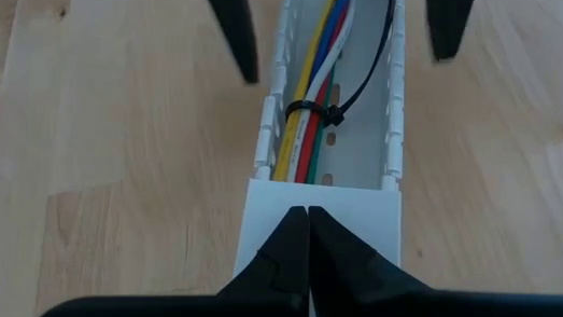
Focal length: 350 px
The straight-line distance between the black ziptie at (x=312, y=112) and the point at (x=84, y=242) is one hundred twenty-three millimetres.
Looking through the camera, the black ziptie at (x=312, y=112) is about one hundred forty-seven millimetres away.
The depth of the point at (x=441, y=201) is one hundred forty-nine millimetres.
The point at (x=92, y=176) is at a depth of one hundred seventy-four millimetres.
Between the point at (x=149, y=216) and the point at (x=129, y=64), the one more in the foreground is the point at (x=149, y=216).
